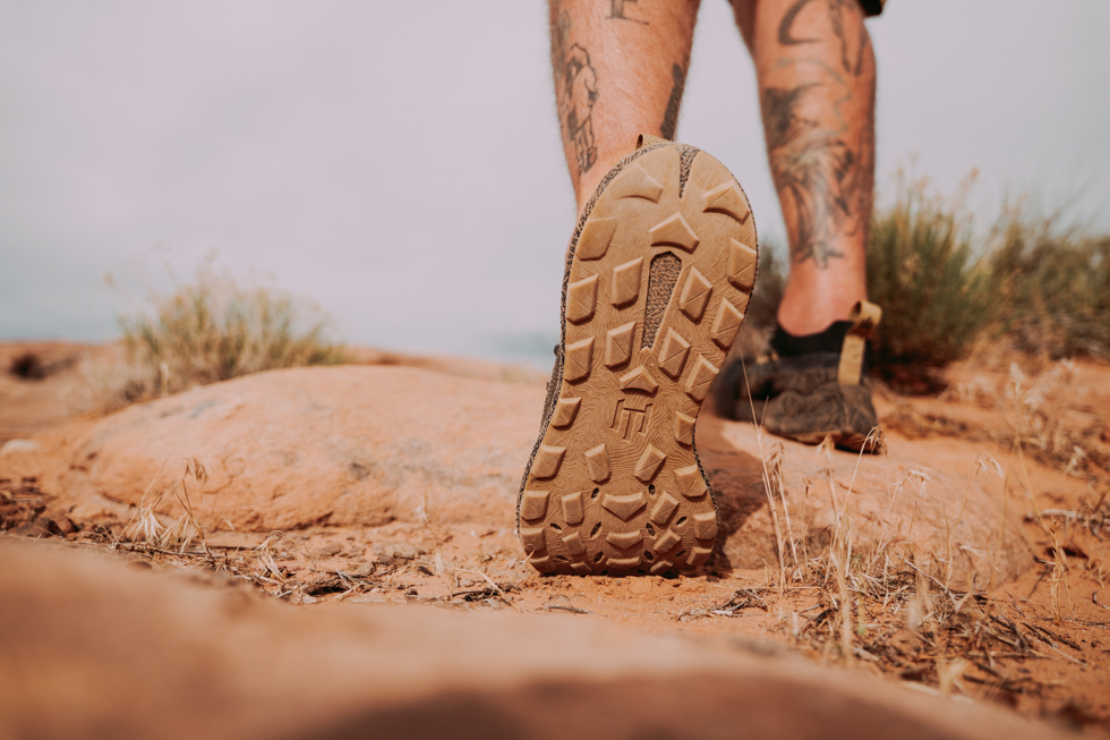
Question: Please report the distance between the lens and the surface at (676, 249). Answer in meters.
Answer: It's roughly 0.352 meters from the lens.

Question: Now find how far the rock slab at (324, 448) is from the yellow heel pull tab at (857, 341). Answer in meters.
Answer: 0.446 meters

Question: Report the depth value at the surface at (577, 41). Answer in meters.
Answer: The camera is 0.435 meters from the surface at (577, 41).

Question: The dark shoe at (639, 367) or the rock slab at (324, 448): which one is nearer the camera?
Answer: The dark shoe is in front.

